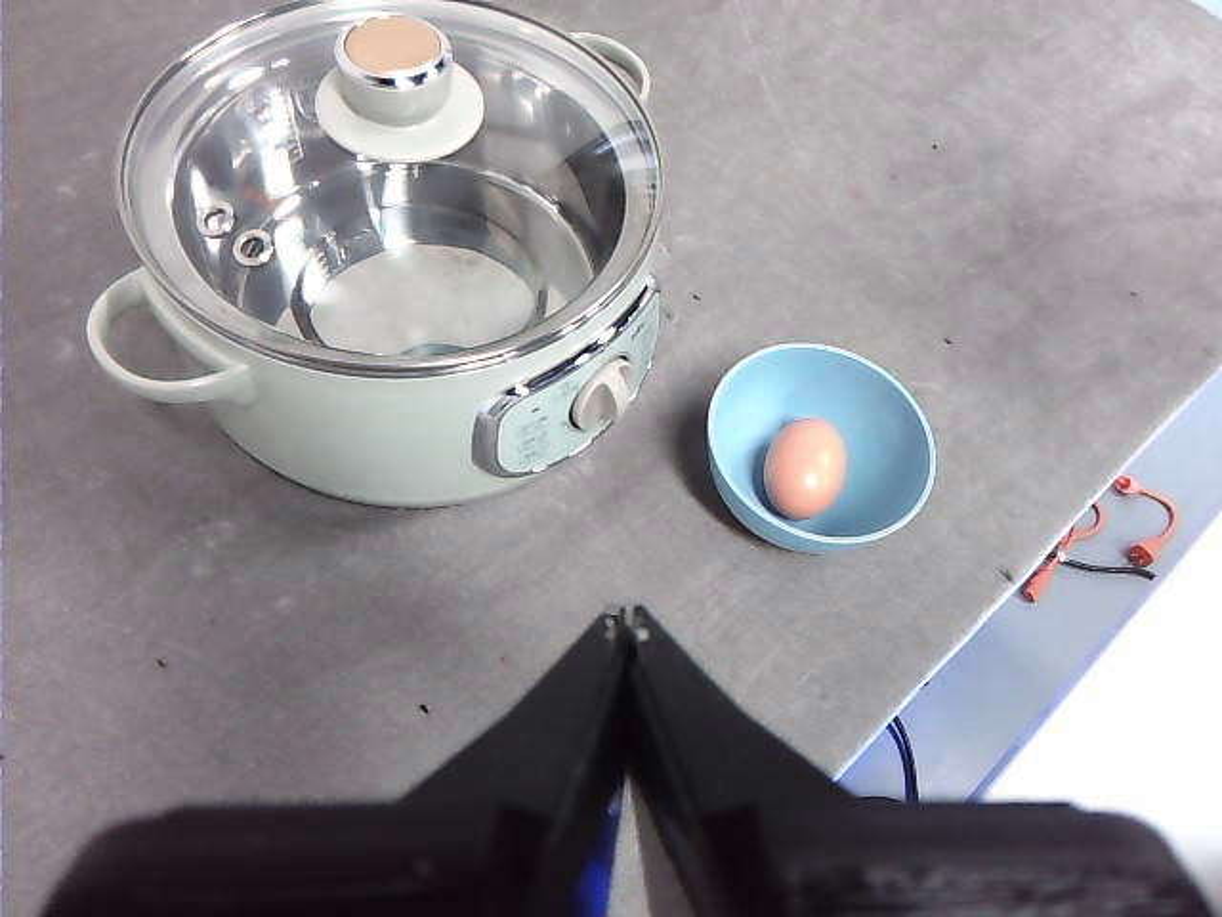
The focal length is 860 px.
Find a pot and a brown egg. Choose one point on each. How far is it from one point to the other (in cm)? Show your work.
Pot: at (388, 201), depth ≈ 48.9 cm
Brown egg: at (808, 459), depth ≈ 45.3 cm
Gap across the image ≈ 27.1 cm
Depth gap = 48.9 - 45.3 = 3.6 cm
Total distance = √(gap across the image² + depth gap²) = √(27.1² + 3.6²) = 27.3 cm
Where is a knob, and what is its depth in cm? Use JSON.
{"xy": [604, 396], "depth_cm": 39.4}
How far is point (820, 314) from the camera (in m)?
0.551
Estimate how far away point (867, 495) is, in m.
0.458
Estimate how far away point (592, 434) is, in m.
0.418
